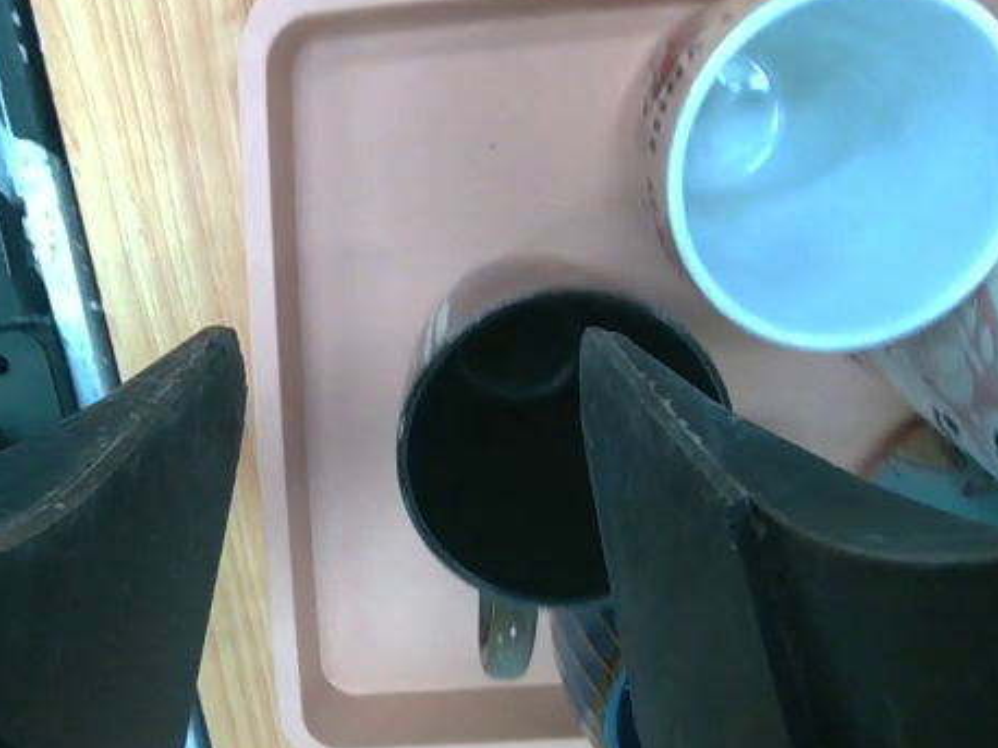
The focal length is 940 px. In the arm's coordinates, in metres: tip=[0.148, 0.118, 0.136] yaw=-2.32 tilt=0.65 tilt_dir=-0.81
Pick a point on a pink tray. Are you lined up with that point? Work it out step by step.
Pink tray: pixel (439, 70)
Where the gripper would land if lowered straight down: (384, 215)
Error right in the image ≈ 0.015 m
Error up in the image ≈ 0.040 m
Image right, in the arm's axes = (cos(yaw), sin(yaw)) = (cos(-2.32), sin(-2.32)) = (-0.681, -0.732)
Image up, in the arm's axes = (-sin(yaw), cos(yaw)) = (0.732, -0.681)
Move = error right × image right + error up × image up = 0.015 × (-0.681, -0.732) + 0.040 × (0.732, -0.681) = (0.019, -0.038) m
New position = tip + move = (0.148, 0.118) + (0.019, -0.038) = (0.167, 0.080) m
Length of the move = √(0.019² + (-0.038)²) = 0.042 m
Lined up (within 0.02 m)? 0.042 ≥ 0.02, so no
